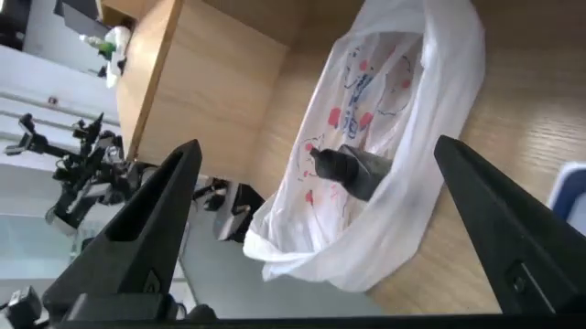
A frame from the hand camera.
[INFO] further back: the bottle at [352, 172] or pixel [169, 111]: pixel [169, 111]
[INFO] further back: pixel [71, 185] or pixel [268, 103]: pixel [71, 185]
[INFO] further back: pixel [449, 126] or pixel [321, 189]: pixel [321, 189]
[INFO] pixel [281, 242] depth from viewpoint (centimetres): 39.2
[INFO] pixel [275, 199] depth value (centimetres): 42.4
[INFO] measured distance the bottle at [352, 172] to pixel [71, 185] (centimetres): 148.8
[INFO] straight-line distance pixel [169, 111] to pixel [268, 103] (centimetres): 22.1
